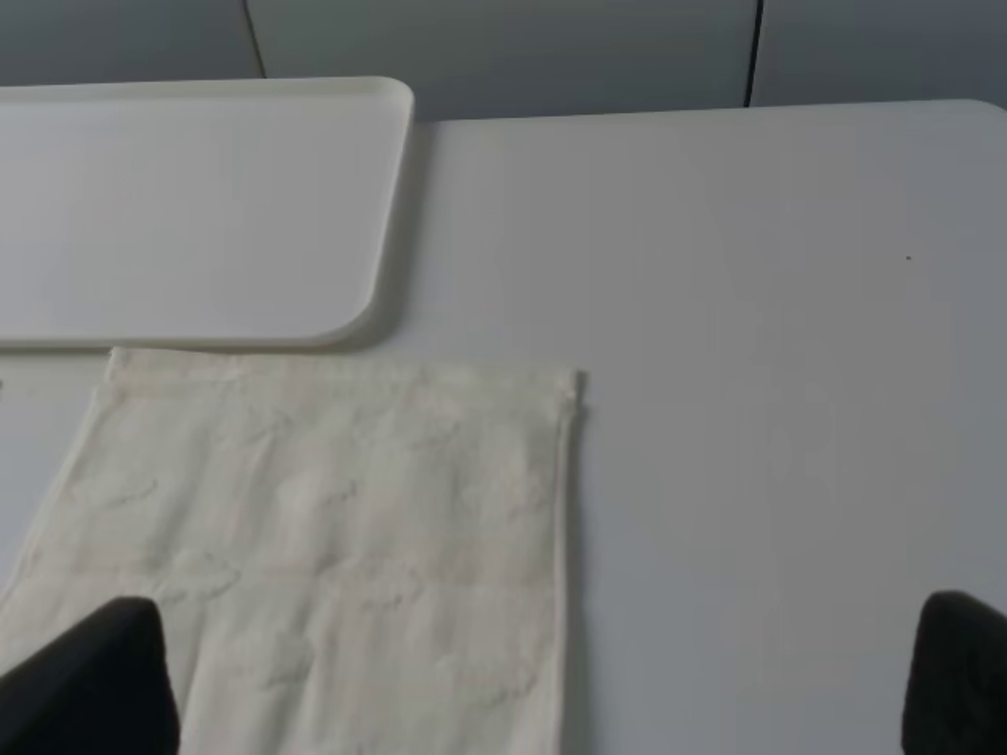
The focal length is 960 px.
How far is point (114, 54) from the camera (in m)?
0.725
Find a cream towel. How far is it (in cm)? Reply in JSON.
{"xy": [313, 535], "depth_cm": 43.1}
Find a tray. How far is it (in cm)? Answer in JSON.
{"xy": [236, 213], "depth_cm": 58.6}
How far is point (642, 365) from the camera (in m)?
0.487
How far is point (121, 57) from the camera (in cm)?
72.6
